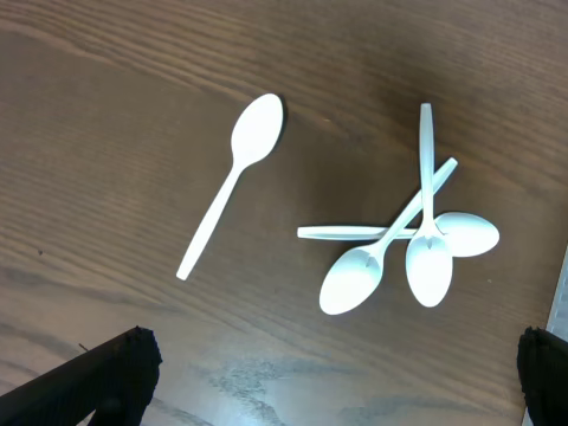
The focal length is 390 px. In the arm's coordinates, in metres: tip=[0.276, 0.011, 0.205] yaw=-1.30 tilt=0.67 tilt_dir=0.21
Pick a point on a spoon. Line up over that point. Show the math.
Spoon: pixel (256, 130)
Going straight down, the gripper lands at: (317, 313)
Error right in the picture ≈ -0.055 m
Error up in the picture ≈ 0.148 m
Picture right, in the arm's axes = (cos(yaw), sin(yaw)) = (cos(-1.30), sin(-1.30)) = (0.267, -0.964)
Picture up, in the arm's axes = (-sin(yaw), cos(yaw)) = (0.964, 0.267)
Move = error right × picture right + error up × picture up = -0.055 × (0.267, -0.964) + 0.148 × (0.964, 0.267) = (0.128, 0.093) m
Target = tip + move = (0.276, 0.011) + (0.128, 0.093) = (0.404, 0.104) m
Length of the move = √(0.128² + 0.093²) = 0.158 m
Lined up to begin with (within 0.02 m)? 0.158 ≥ 0.02, so no
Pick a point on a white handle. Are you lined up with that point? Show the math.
White handle: pixel (211, 218)
Going straight down, the gripper lands at: (317, 313)
Error right in the picture ≈ -0.090 m
Error up in the picture ≈ 0.075 m
Picture right, in the arm's axes = (cos(yaw), sin(yaw)) = (cos(-1.30), sin(-1.30)) = (0.267, -0.964)
Picture up, in the arm's axes = (-sin(yaw), cos(yaw)) = (0.964, 0.267)
Move = error right × picture right + error up × picture up = -0.090 × (0.267, -0.964) + 0.075 × (0.964, 0.267) = (0.048, 0.107) m
Target = tip + move = (0.276, 0.011) + (0.048, 0.107) = (0.324, 0.118) m
Length of the move = √(0.048² + 0.107²) = 0.117 m
Lined up (within 0.02 m)? 0.117 ≥ 0.02, so no
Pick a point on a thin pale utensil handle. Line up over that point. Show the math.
Thin pale utensil handle: pixel (445, 170)
Going straight down, the gripper lands at: (317, 313)
Error right in the picture ≈ 0.107 m
Error up in the picture ≈ 0.119 m
Picture right, in the arm's axes = (cos(yaw), sin(yaw)) = (cos(-1.30), sin(-1.30)) = (0.267, -0.964)
Picture up, in the arm's axes = (-sin(yaw), cos(yaw)) = (0.964, 0.267)
Move = error right × picture right + error up × picture up = 0.107 × (0.267, -0.964) + 0.119 × (0.964, 0.267) = (0.143, -0.071) m
Target = tip + move = (0.276, 0.011) + (0.143, -0.071) = (0.419, -0.060) m
Length of the move = √(0.143² + (-0.071)²) = 0.160 m
Lined up to begin with (within 0.02 m)? 0.160 ≥ 0.02, so no
